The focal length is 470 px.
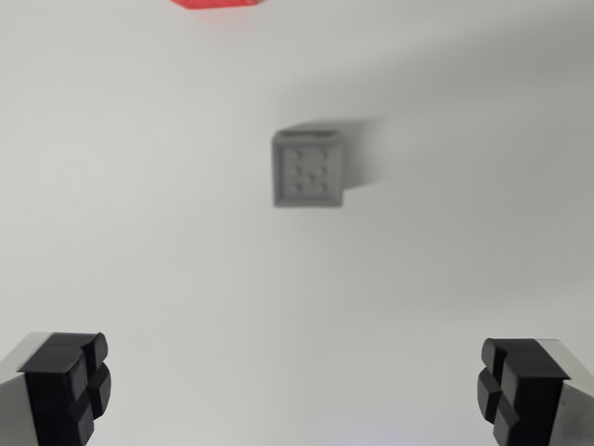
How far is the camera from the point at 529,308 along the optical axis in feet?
1.46

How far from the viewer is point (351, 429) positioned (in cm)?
48.8

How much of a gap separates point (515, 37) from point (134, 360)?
17.64 inches

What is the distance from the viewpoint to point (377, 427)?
487mm

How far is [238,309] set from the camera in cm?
44.9

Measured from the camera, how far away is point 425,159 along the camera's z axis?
0.41 meters

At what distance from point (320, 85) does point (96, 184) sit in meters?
0.21

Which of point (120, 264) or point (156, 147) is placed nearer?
point (156, 147)

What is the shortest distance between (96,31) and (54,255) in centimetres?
20.3

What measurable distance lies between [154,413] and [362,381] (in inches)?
8.46

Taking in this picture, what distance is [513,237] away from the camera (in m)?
0.42

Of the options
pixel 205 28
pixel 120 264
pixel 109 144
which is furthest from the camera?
pixel 120 264

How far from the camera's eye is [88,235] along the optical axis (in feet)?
1.41

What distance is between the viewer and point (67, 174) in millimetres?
414

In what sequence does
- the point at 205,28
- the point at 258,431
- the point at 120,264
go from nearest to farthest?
the point at 205,28 → the point at 120,264 → the point at 258,431

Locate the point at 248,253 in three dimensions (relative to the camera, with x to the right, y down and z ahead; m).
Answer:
(-0.052, 0.026, 0.432)

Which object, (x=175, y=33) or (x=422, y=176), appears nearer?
(x=175, y=33)

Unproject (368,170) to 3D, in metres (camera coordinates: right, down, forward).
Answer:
(0.055, -0.047, 0.409)

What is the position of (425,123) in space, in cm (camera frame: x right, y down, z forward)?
(10.2, -8.5, 39.7)

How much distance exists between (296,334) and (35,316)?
0.25 meters

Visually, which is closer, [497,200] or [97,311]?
[497,200]

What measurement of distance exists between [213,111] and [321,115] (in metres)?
0.09

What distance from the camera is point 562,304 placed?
0.44 m
